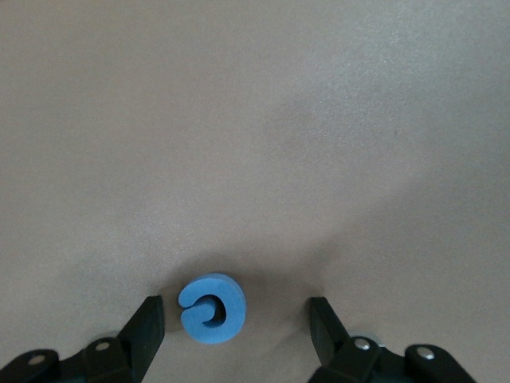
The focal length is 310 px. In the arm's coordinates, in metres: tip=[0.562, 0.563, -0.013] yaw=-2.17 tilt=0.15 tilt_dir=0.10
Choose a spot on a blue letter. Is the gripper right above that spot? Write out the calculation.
Blue letter: at (212, 309)
Going straight down, the gripper lands at: (236, 305)
Error right in the image ≈ -0.008 m
Error up in the image ≈ 0.006 m
Image right, in the arm's axes = (cos(yaw), sin(yaw)) = (cos(-2.17), sin(-2.17)) = (-0.564, -0.826)
Image up, in the arm's axes = (-sin(yaw), cos(yaw)) = (0.826, -0.564)
Move = error right × image right + error up × image up = -0.008 × (-0.564, -0.826) + 0.006 × (0.826, -0.564) = (0.009, 0.003) m
Target = tip + move = (0.562, 0.563) + (0.009, 0.003) = (0.571, 0.566) m
Length of the move = √(0.009² + 0.003²) = 0.009 m
Lined up (within 0.02 m)? 0.009 < 0.02, so yes
